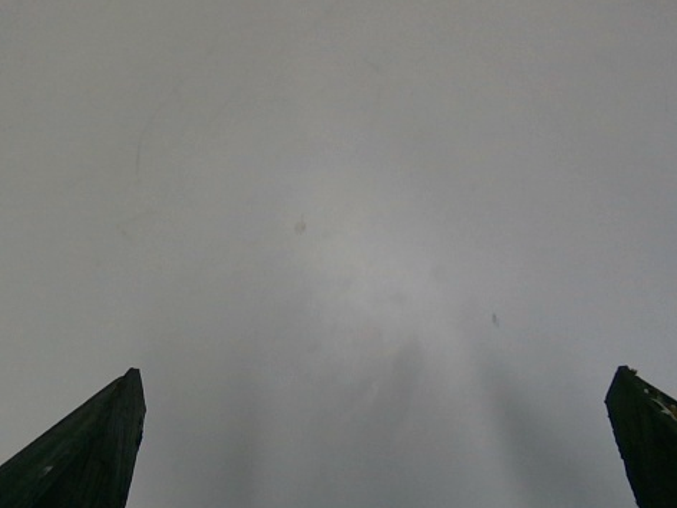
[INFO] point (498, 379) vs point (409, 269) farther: Point (409, 269).
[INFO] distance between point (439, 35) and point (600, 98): 10 cm.
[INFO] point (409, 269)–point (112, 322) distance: 15 cm.
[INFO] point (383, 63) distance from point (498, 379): 19 cm.
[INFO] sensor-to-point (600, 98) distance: 29 cm.
